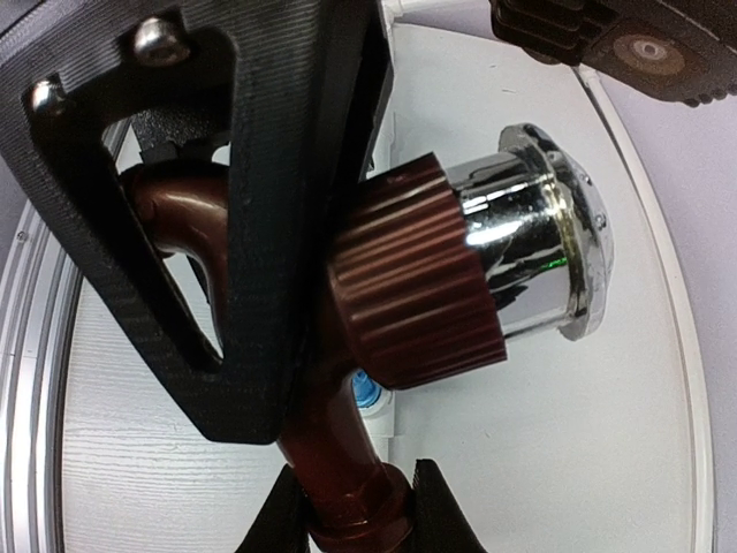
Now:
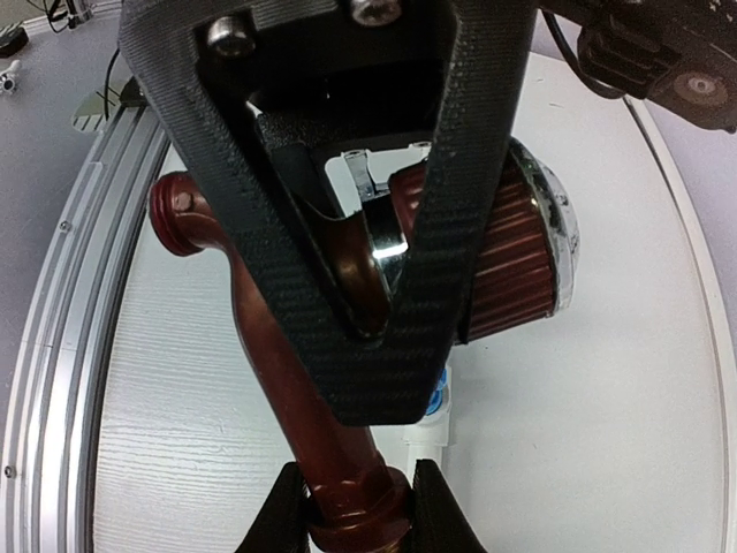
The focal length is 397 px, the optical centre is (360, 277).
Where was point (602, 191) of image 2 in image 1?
hidden
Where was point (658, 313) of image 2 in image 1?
[615, 296]
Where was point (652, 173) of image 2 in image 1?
[609, 155]
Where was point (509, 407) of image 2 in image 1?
[459, 396]
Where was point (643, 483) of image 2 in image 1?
[604, 467]
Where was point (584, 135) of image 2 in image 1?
[537, 120]
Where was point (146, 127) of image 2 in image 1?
hidden
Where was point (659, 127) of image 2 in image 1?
[617, 109]
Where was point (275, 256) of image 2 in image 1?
moved
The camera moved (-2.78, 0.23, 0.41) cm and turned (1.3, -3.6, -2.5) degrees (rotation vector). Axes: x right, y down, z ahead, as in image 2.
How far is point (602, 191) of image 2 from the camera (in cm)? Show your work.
In image 1: hidden, so can't triangulate
Depth ~ 45.1 cm
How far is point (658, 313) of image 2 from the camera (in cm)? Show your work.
In image 1: (615, 296)
Lens distortion: too large to triangulate
Depth ~ 37.9 cm
